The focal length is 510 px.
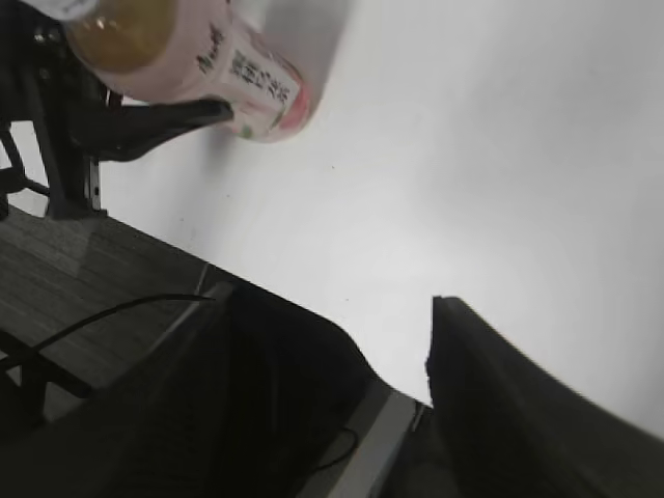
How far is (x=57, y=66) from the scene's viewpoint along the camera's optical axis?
0.24m

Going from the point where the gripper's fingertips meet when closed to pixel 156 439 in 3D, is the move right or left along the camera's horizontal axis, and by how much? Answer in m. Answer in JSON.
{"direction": "left", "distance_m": 0.025}

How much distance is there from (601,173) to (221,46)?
9.21 inches

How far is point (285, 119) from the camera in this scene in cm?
32.9

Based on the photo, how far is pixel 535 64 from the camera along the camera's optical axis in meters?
0.32

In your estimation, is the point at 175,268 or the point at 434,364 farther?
the point at 175,268

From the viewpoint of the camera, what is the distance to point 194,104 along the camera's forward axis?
0.795 ft

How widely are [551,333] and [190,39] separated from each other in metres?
0.27

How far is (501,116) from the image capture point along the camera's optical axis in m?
0.33

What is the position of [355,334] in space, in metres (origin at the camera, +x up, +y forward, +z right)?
(-0.076, 0.370, 0.015)

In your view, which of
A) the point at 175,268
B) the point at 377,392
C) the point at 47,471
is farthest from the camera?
the point at 175,268

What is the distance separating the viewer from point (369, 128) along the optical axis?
1.170ft

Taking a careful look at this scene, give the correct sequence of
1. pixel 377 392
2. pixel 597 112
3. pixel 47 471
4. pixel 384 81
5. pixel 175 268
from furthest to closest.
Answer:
pixel 175 268 → pixel 377 392 → pixel 384 81 → pixel 597 112 → pixel 47 471

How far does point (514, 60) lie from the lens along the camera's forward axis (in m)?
0.32

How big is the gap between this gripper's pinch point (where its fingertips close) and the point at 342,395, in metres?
0.67

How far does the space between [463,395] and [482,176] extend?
0.26 metres

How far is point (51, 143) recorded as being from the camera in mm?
247

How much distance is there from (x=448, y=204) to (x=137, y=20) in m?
0.23

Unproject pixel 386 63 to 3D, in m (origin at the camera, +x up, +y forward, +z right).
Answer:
(0.114, 0.349, 0.036)

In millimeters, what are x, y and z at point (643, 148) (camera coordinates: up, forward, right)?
(48, 304, 183)

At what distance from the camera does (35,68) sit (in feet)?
0.77

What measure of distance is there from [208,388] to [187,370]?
0.045 feet

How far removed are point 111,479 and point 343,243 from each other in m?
0.31

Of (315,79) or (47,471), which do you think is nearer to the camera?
(47,471)

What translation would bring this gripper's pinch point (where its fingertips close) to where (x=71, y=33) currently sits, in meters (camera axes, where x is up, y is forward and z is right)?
(0.097, 0.065, -0.094)

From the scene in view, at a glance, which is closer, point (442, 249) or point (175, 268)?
point (442, 249)

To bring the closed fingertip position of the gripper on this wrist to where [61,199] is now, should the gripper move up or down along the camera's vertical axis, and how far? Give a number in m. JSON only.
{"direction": "up", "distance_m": 0.041}
